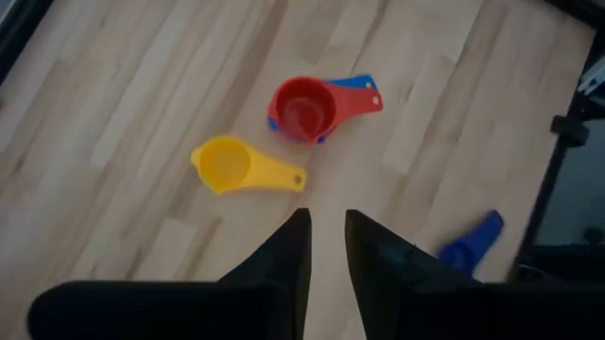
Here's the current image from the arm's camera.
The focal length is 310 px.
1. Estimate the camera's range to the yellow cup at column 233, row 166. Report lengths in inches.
From where the picture was taken, the yellow cup at column 233, row 166 is about 15 in away.
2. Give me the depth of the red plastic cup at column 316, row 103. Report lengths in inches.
The range from the camera to the red plastic cup at column 316, row 103 is 15 in.
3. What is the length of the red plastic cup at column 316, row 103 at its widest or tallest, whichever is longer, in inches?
Lengthwise, the red plastic cup at column 316, row 103 comes in at around 6 in.
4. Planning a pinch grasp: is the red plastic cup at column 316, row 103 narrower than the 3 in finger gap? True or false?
True.
